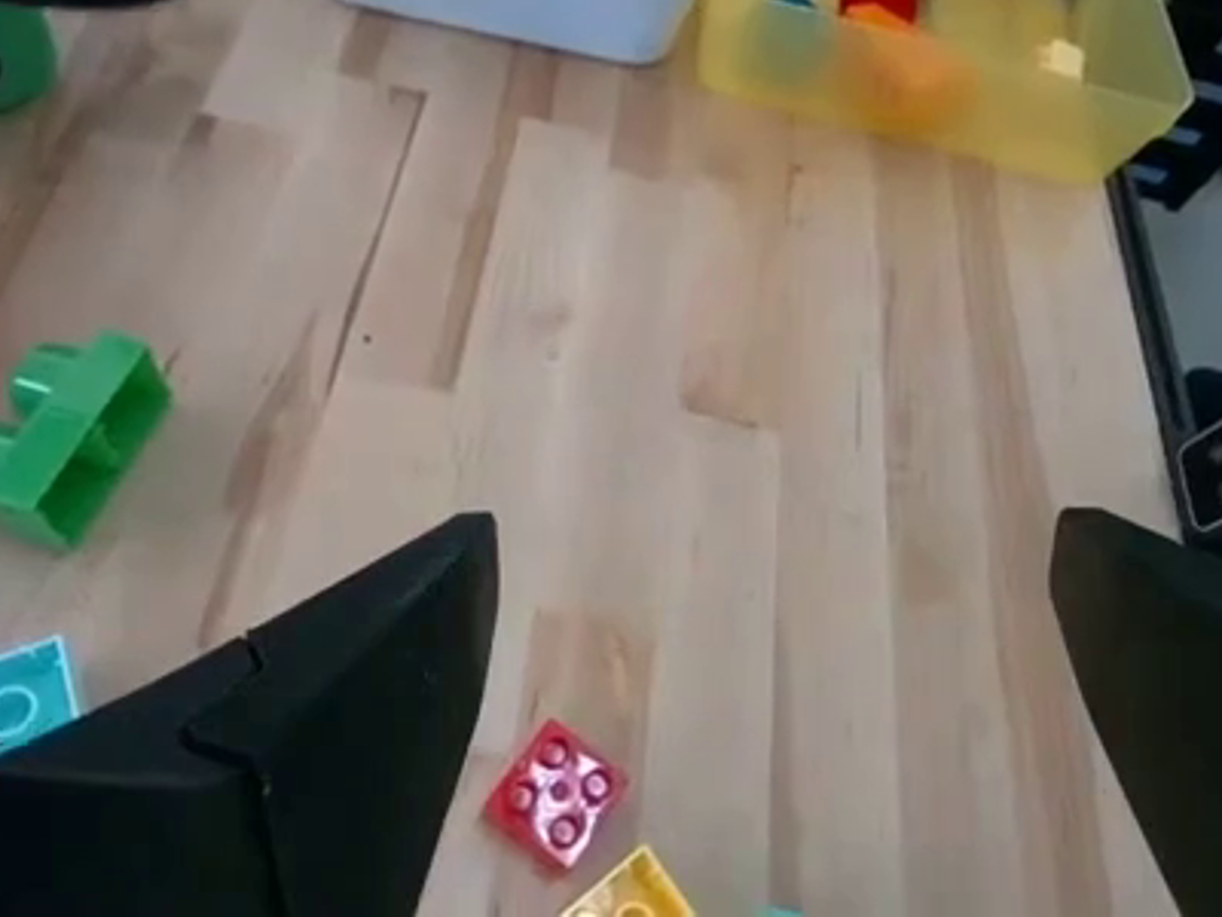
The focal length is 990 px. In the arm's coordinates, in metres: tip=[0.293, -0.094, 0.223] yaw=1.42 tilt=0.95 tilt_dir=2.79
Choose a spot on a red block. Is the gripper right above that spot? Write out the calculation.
Red block: pixel (548, 805)
Where the gripper would land: (530, 839)
Offset right in the picture ≈ 0.004 m
Offset up in the picture ≈ 0.010 m
Picture right, in the arm's axes = (cos(yaw), sin(yaw)) = (cos(1.42), sin(1.42)) = (0.150, 0.989)
Picture up, in the arm's axes = (-sin(yaw), cos(yaw)) = (-0.989, 0.150)
Move = offset right × picture right + offset up × picture up = 0.004 × (0.150, 0.989) + 0.010 × (-0.989, 0.150) = (-0.009, 0.005) m
Goal = tip + move = (0.293, -0.094) + (-0.009, 0.005) = (0.284, -0.089) m
Length of the move = √((-0.009)² + 0.005²) = 0.010 m
Lined up (within 0.02 m)? 0.010 < 0.02, so yes
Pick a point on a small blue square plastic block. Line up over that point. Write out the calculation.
Small blue square plastic block: pixel (4, 698)
Where the gripper would land: (530, 839)
Offset right in the picture ≈ -0.148 m
Offset up in the picture ≈ 0.028 m
Picture right, in the arm's axes = (cos(yaw), sin(yaw)) = (cos(1.42), sin(1.42)) = (0.150, 0.989)
Picture up, in the arm's axes = (-sin(yaw), cos(yaw)) = (-0.989, 0.150)
Move = offset right × picture right + offset up × picture up = -0.148 × (0.150, 0.989) + 0.028 × (-0.989, 0.150) = (-0.050, -0.142) m
Goal = tip + move = (0.293, -0.094) + (-0.050, -0.142) = (0.243, -0.236) m
Length of the move = √((-0.050)² + (-0.142)²) = 0.151 m
Already lined up (within 0.02 m)? 0.151 ≥ 0.02, so no
